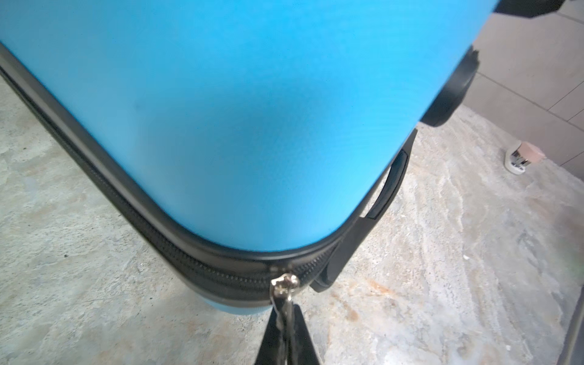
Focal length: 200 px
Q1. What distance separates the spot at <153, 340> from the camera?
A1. Roughly 15.4 centimeters

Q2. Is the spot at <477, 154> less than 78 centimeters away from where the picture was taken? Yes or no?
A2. Yes

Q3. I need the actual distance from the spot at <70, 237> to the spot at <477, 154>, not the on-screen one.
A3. Roughly 60.0 centimeters

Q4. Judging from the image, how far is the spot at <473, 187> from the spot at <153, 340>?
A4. Roughly 44.9 centimeters

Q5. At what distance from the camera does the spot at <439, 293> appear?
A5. Roughly 21.4 centimeters

